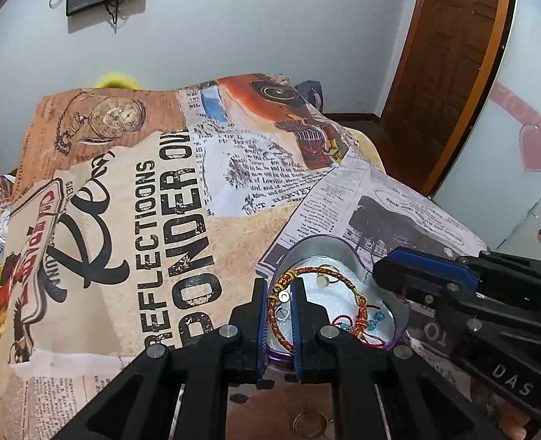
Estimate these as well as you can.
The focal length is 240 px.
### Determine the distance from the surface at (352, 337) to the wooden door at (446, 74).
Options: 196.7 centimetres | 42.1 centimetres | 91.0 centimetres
196.7 centimetres

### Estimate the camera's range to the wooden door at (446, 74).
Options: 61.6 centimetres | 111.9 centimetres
111.9 centimetres

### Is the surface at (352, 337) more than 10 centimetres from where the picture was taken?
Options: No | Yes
No

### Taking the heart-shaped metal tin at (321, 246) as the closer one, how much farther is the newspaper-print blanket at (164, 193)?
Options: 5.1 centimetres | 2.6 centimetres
5.1 centimetres

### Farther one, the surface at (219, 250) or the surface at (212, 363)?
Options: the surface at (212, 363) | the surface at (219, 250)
the surface at (219, 250)

